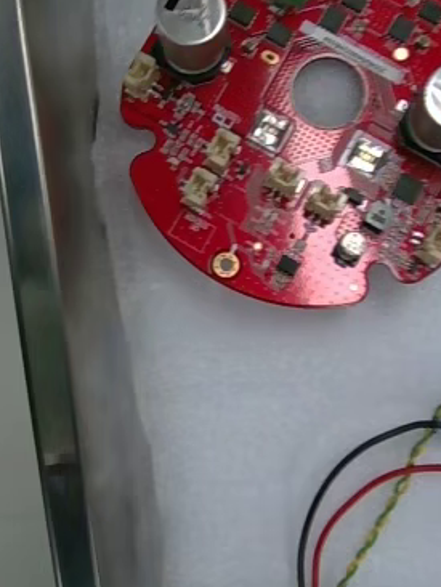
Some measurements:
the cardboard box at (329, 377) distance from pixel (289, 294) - Not in view
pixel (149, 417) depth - 170 mm
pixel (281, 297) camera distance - 155 mm
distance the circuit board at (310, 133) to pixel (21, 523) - 135 mm
